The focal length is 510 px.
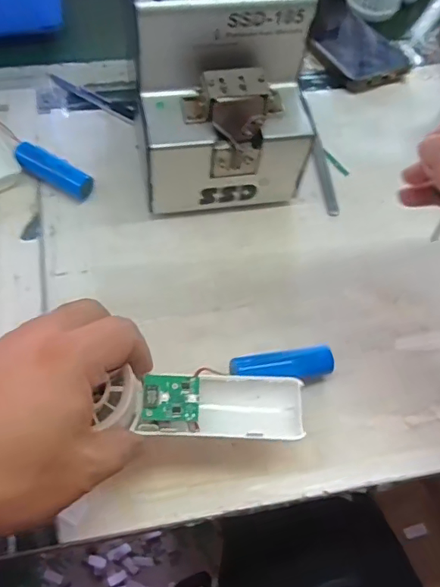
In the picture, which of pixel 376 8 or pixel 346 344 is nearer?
pixel 346 344

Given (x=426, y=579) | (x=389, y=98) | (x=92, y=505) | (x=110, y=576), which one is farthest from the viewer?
(x=110, y=576)

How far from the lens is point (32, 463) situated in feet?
0.70

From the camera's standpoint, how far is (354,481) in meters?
0.33

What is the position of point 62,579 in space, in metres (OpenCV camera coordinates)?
(-0.288, 0.521, 0.884)

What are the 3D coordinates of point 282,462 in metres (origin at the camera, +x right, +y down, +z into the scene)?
(0.041, 0.114, 0.336)

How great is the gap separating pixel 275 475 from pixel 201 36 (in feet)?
0.99

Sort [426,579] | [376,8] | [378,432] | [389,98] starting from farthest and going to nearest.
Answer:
[426,579]
[376,8]
[389,98]
[378,432]

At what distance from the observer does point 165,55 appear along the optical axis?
363 millimetres

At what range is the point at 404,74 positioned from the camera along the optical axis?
539mm

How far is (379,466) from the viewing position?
0.34 m

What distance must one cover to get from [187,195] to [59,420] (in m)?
0.24

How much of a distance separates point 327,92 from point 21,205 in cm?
31.7

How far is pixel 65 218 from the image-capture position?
421 mm

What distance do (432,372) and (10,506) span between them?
11.81 inches

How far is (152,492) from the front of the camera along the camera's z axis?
320 mm

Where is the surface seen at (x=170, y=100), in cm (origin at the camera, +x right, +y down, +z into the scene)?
(-3.7, -14.3, 38.4)

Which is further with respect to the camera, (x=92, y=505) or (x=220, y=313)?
(x=220, y=313)

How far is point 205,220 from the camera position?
0.43 m

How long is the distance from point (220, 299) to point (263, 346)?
5.0cm

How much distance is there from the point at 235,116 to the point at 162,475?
0.26 meters

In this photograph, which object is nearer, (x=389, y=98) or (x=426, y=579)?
(x=389, y=98)

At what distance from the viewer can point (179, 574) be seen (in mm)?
901
